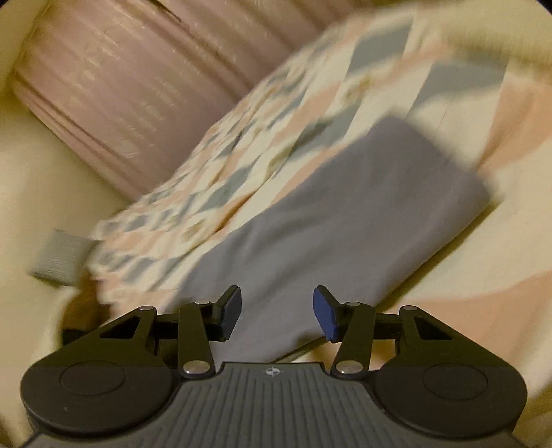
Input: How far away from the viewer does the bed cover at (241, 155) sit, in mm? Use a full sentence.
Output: From the lens, the bed cover at (241, 155) is about 614 mm away.
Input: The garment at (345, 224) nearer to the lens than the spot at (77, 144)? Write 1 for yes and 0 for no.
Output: 1
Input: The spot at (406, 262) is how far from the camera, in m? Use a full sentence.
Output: In this image, the depth of the spot at (406, 262) is roughly 0.151 m.
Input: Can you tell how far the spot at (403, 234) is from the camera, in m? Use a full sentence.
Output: Looking through the camera, the spot at (403, 234) is about 0.162 m away.
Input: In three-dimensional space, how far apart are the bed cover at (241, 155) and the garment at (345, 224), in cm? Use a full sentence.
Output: The Euclidean distance from the bed cover at (241, 155) to the garment at (345, 224) measures 47.1 cm.
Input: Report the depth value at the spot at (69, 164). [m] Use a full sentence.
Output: Along the camera's viewing axis, the spot at (69, 164) is 1.615 m out.
